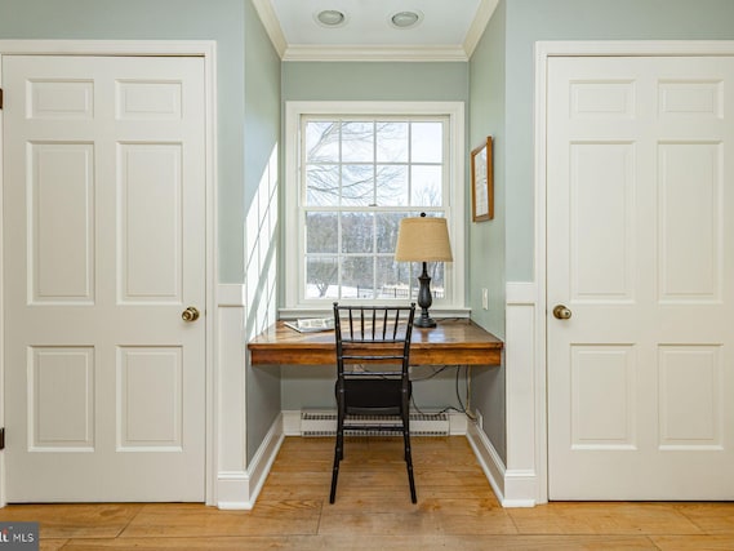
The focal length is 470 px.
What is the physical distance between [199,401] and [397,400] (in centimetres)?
95

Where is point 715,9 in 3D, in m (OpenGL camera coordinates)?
(1.64, 1.25, -2.21)

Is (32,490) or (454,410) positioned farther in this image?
(454,410)

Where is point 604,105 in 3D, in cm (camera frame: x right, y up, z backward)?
(112, 80, -221)

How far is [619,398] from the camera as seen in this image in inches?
88.4

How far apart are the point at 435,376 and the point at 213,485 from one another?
1.52 metres

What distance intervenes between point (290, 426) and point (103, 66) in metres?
2.31

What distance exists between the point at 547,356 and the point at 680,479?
2.89 ft

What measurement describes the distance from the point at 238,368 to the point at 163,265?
60 centimetres

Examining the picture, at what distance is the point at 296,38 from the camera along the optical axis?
9.40 feet

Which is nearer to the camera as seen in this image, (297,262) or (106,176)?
(106,176)

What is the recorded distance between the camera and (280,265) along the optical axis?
9.97ft

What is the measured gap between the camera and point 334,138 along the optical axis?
3109 mm

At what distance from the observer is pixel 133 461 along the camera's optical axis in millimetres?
2214

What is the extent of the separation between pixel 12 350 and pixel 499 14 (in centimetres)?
285

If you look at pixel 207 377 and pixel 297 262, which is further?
pixel 297 262

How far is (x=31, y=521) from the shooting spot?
81.2 inches

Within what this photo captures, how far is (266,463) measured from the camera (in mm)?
2588

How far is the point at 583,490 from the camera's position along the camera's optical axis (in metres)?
2.26

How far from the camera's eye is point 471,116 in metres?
2.99

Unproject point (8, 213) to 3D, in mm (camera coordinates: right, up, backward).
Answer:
(-1672, 289, -2159)
